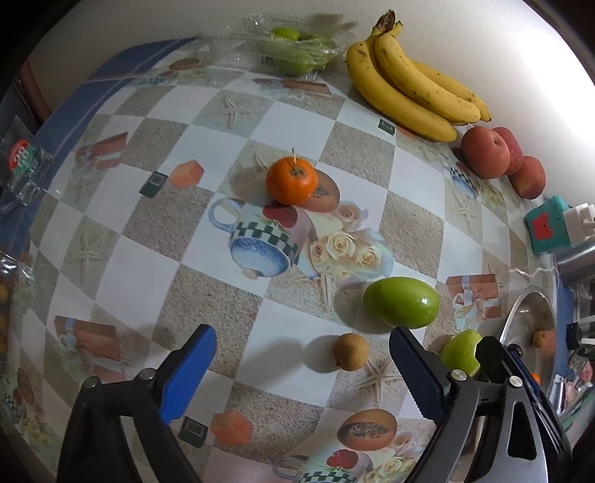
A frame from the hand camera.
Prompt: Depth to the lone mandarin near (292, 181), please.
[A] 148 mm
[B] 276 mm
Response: [A] 148 mm

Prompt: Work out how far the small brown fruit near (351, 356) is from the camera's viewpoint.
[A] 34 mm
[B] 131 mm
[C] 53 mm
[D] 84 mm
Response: [B] 131 mm

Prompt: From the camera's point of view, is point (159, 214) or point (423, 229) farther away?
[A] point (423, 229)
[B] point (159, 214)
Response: [A] point (423, 229)

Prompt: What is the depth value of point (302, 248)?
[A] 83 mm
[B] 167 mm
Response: [B] 167 mm

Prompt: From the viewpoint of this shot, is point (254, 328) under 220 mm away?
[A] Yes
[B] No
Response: [A] Yes

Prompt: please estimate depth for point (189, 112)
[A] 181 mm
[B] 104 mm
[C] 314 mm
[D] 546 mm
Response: [A] 181 mm

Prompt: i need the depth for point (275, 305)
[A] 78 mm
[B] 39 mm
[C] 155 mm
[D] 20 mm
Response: [C] 155 mm

